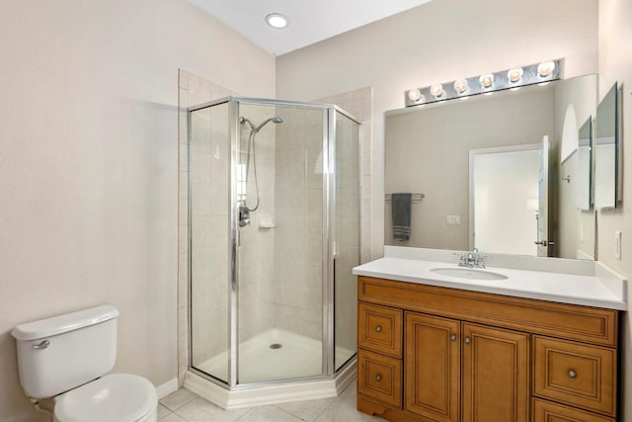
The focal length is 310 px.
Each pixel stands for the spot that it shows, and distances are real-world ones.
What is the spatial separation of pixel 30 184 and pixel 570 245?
2876 mm

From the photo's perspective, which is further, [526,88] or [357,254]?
[357,254]

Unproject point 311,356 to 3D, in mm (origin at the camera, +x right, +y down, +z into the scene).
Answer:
(-33, 1079, 2307)

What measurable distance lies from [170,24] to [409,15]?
1.73 m

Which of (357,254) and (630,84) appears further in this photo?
(357,254)

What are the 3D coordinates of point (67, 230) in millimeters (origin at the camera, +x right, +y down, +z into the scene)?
(-1298, 103, 1621)

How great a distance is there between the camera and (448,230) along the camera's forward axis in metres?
2.17

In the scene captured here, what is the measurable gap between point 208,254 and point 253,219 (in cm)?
41

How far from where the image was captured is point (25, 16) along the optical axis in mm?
1470

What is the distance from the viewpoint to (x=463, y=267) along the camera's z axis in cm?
203

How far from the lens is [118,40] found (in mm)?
1842

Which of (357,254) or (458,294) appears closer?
(458,294)

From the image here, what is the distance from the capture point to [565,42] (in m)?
1.82

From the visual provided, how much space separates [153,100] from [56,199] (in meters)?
0.84

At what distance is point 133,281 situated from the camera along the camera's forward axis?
1932 millimetres

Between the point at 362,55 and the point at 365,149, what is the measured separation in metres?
0.78

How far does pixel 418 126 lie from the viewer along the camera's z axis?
90.8 inches

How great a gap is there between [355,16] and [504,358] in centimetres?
236

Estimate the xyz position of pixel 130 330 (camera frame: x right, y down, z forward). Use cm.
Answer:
(-115, 74, 192)

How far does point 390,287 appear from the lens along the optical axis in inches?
71.7

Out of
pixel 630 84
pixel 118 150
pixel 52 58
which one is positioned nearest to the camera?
pixel 630 84

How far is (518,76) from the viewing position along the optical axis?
1.93m

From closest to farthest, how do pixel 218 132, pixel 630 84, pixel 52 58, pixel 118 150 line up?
pixel 630 84
pixel 52 58
pixel 118 150
pixel 218 132
